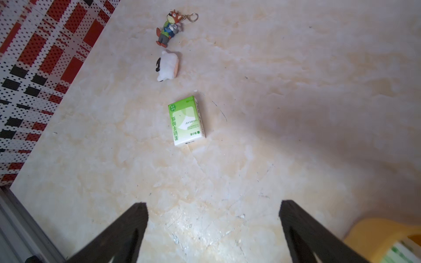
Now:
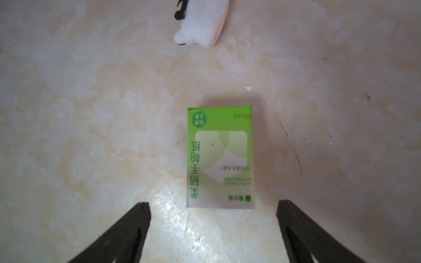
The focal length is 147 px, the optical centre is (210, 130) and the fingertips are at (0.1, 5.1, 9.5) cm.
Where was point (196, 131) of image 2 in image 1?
[172, 113]
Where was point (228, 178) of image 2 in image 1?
[188, 127]
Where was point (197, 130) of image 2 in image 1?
[173, 112]
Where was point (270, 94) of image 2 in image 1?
[205, 90]
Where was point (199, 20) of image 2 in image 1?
[165, 69]
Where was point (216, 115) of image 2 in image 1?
[179, 104]
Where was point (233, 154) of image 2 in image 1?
[188, 116]
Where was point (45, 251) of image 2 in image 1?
[111, 204]
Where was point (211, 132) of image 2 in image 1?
[178, 111]
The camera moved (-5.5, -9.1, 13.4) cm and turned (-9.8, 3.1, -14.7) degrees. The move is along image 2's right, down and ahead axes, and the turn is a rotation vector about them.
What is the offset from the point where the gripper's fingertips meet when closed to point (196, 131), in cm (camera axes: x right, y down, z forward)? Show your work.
Same point in image 1: (172, 113)
Lens distortion: small
Corrected for the turn = (172, 113) rotated by (9.8, -3.1, 14.7) degrees = (171, 76)
Shift in y = 76 - 131 = -55 px
Pixels from centre = 76 - 130 = -54 px
Depth = (focal length * move down - pixels from centre * move ahead) / shift = (147 * (-9.1) - (-54) * 13.4) / (-55) = (-1337.7 - (-723.6)) / (-55) = -614.1 / (-55) = 11.2 cm
Right of the camera = (x - centre x) * depth / focal length = (196 - 210) * 11.2 / 147 = -1.1 cm
Down from the camera = (y - centre y) * depth / focal length = (131 - 130) * 11.2 / 147 = 0.1 cm
From the fingertips = (right, down, depth) - fingertips = (-1.1, 0.1, 11.2) - (0.1, 5.1, 9.5) = (-1.2, -5.0, 1.7) cm
If I closed now, would that point be between the fingertips? no
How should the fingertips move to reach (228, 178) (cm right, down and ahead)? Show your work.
Same point in image 1: (188, 127)
Lens distortion: small
Corrected for the turn = (188, 127) rotated by (9.8, -3.1, 14.7) degrees = (184, 95)
Shift in y = 95 - 178 = -83 px
Pixels from centre = 95 - 130 = -35 px
Depth = (focal length * move down - pixels from centre * move ahead) / shift = (147 * (-9.1) - (-35) * 13.4) / (-83) = (-1337.7 - (-469)) / (-83) = -868.7 / (-83) = 10.5 cm
Right of the camera ≈ 1.3 cm
Down from the camera ≈ 3.2 cm
From the fingertips = (right, down, depth) - fingertips = (1.3, 3.2, 10.5) - (0.1, 5.1, 9.5) = (1.2, -1.9, 1.0) cm
If I closed now, would that point be between the fingertips? no
